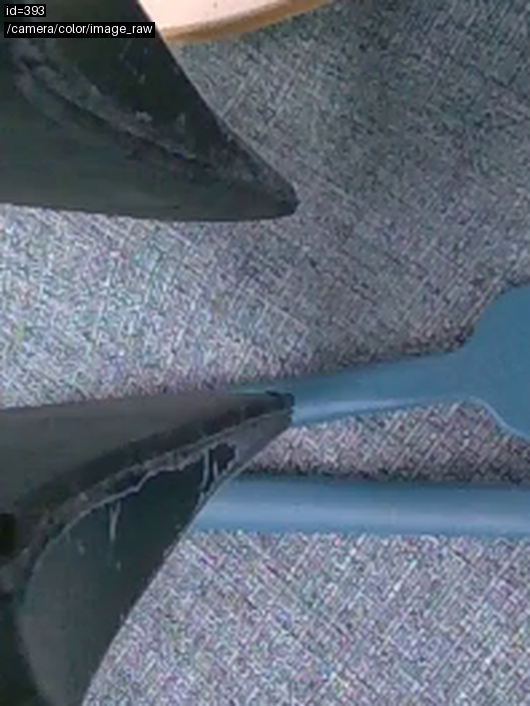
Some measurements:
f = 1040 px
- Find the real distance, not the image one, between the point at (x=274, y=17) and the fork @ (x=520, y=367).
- 5.9 centimetres
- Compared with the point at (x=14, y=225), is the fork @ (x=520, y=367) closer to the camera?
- yes
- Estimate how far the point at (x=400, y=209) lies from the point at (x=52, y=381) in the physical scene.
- 7.0 centimetres
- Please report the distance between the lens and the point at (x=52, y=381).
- 18.8 centimetres
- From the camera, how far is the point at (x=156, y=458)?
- 9.6 centimetres
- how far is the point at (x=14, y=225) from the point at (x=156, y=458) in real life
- 10.6 centimetres
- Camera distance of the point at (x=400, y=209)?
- 15.7 centimetres
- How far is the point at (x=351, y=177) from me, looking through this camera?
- 16.1 centimetres
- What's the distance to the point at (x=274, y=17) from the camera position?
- 13.9 centimetres
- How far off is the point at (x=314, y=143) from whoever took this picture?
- 16.4 centimetres
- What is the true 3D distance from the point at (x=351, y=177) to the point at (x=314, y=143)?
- 0.9 centimetres
